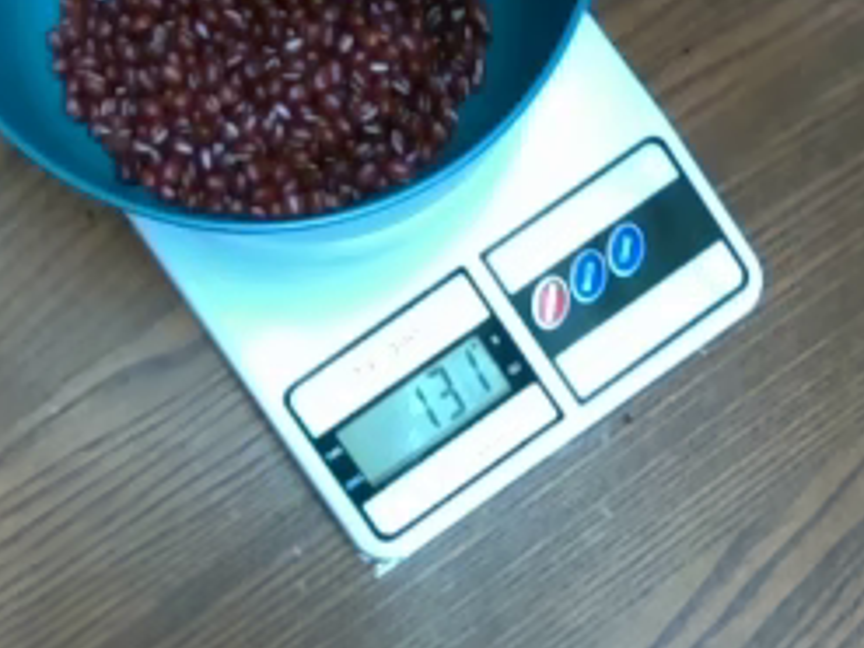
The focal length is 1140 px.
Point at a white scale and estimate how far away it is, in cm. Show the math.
Pixel: (442, 334)
Edge pixels: (258, 399), (665, 121)
Apparent size = sqrt((665 - 258)^2 + (399 - 121)^2) = 493 px
Physical size ≈ 15.3 cm
Distance from the camera = focal length * physical size / apparent size = 1140 * 15.3 / 493 = 35.4 cm
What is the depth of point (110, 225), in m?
0.365
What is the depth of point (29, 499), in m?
0.356
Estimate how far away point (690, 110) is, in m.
0.375
